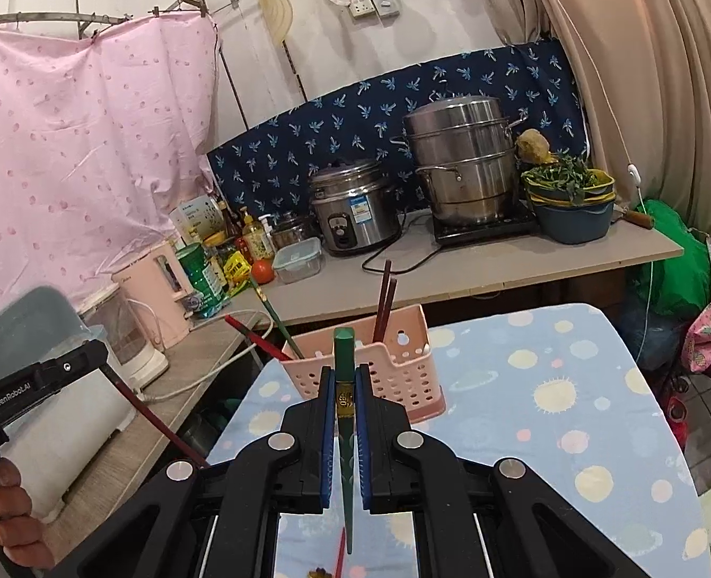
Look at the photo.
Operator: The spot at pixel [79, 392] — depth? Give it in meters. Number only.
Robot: 0.378
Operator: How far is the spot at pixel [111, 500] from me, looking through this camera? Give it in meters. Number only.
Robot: 0.309
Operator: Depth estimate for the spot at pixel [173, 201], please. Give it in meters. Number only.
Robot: 1.071
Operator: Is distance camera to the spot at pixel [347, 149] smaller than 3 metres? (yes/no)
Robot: Yes
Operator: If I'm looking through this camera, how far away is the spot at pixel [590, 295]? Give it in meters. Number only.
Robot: 0.678
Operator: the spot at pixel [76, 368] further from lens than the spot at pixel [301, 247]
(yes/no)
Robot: No
